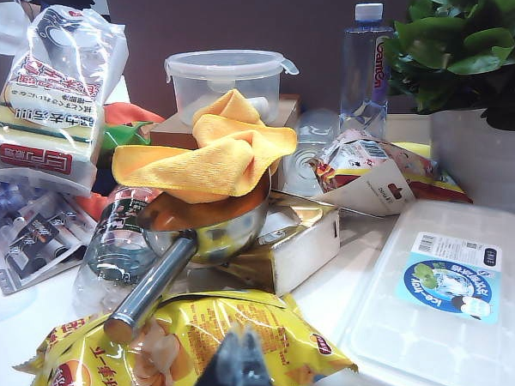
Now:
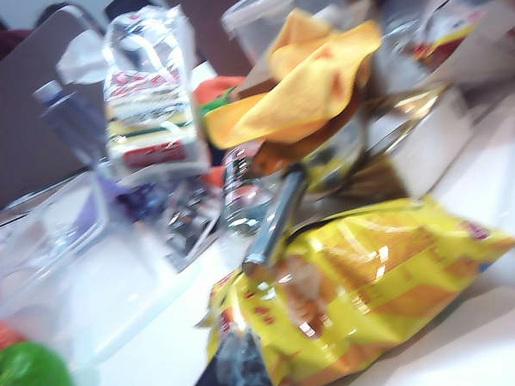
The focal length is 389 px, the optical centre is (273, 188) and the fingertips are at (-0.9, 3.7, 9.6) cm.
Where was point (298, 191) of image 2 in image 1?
[183, 258]
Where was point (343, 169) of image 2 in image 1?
[231, 249]
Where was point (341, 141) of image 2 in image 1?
[239, 224]
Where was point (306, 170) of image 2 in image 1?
[197, 239]
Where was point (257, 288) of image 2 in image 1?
[109, 346]
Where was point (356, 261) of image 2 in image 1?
[216, 345]
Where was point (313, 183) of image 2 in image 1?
[198, 253]
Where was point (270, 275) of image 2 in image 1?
[130, 338]
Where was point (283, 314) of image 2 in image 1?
[127, 381]
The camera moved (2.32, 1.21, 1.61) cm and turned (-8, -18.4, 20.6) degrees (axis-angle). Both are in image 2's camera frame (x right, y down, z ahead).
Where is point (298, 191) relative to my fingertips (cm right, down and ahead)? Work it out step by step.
Same point in image 1: (183, 258)
Lens distortion: small
Without the rotation = (183, 258) rotated by (8, 18.4, -20.6) degrees = (327, 207)
Shift in x = 327 - 298 = 29 px
Pixels from centre = 327 - 273 = 54 px
Depth = (focal length * move right - pixels from centre * move ahead) / shift = (389 * 2.32 - 54 * 1.61) / 29 = (902.48 - 86.94) / 29 = 815.54 / 29 = 28.1 cm
Right of the camera = (x - centre x) * depth / focal length = (298 - 273) * 28.1 / 389 = 1.8 cm
Down from the camera = (y - centre y) * depth / focal length = (191 - 188) * 28.1 / 389 = 0.2 cm
From the fingertips = (right, down, depth) - fingertips = (1.8, 0.2, 28.1) - (-0.9, 3.7, 9.6) = (2.7, -3.5, 18.5) cm
Between the fingers? no
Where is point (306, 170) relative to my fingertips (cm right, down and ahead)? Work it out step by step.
Same point in image 1: (197, 239)
Lens distortion: small
Without the rotation = (197, 239) rotated by (8, 18.4, -20.6) degrees = (334, 186)
Shift in x = 334 - 306 = 28 px
Pixels from centre = 334 - 273 = 61 px
Depth = (focal length * move right - pixels from centre * move ahead) / shift = (389 * 2.32 - 61 * 1.61) / 28 = (902.48 - 98.21) / 28 = 804.27 / 28 = 28.7 cm
Right of the camera = (x - centre x) * depth / focal length = (306 - 273) * 28.7 / 389 = 2.4 cm
Down from the camera = (y - centre y) * depth / focal length = (170 - 188) * 28.7 / 389 = -1.3 cm
From the fingertips = (right, down, depth) - fingertips = (2.4, -1.3, 28.7) - (-0.9, 3.7, 9.6) = (3.3, -5.0, 19.1) cm
Between the fingers? no
